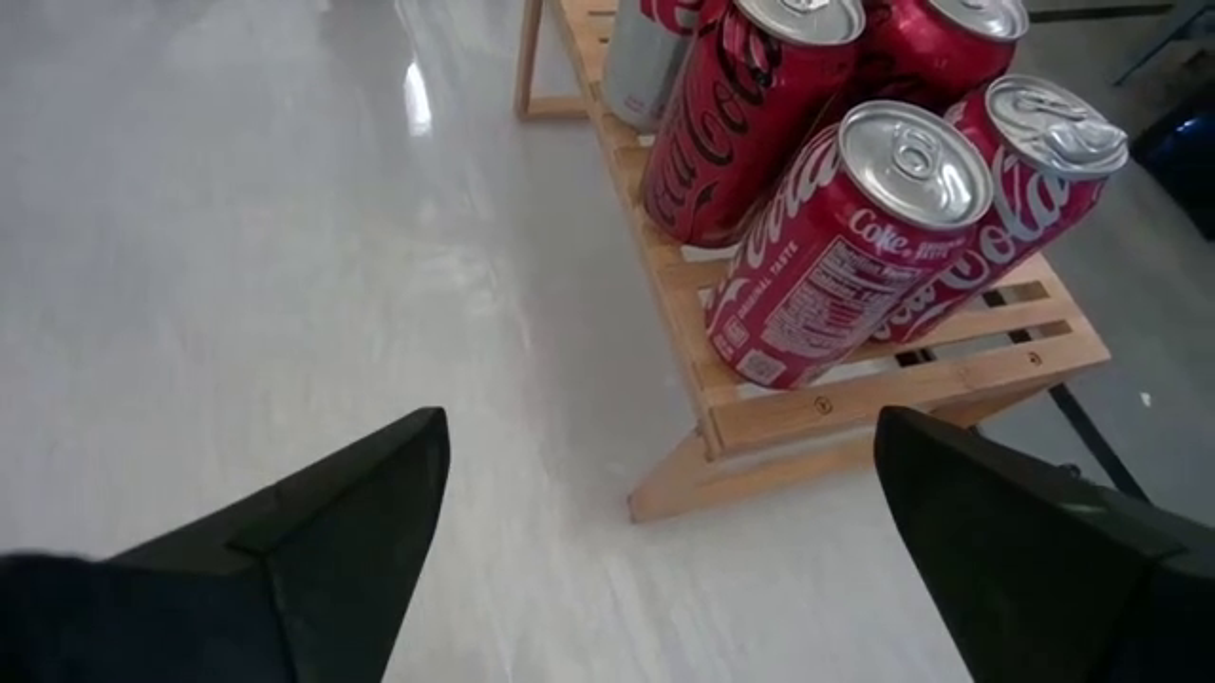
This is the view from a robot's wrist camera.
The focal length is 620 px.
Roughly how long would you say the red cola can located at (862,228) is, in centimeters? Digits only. 12.5
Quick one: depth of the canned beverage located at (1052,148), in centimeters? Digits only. 21.5
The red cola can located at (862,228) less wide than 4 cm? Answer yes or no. no
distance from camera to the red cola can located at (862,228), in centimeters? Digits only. 19.6
